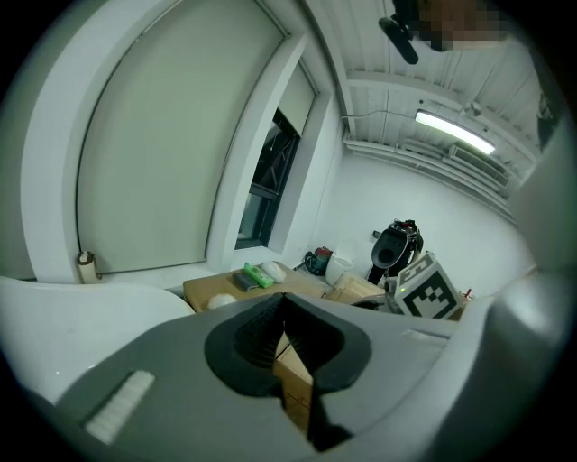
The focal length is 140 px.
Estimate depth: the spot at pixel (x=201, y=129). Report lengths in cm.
59.1 cm

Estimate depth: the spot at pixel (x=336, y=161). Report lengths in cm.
221.4 cm

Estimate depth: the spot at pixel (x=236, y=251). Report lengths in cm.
131.5 cm

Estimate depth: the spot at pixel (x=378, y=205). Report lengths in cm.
233.9 cm

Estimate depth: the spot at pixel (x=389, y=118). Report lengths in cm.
152.1 cm

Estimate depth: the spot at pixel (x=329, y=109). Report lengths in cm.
135.7 cm

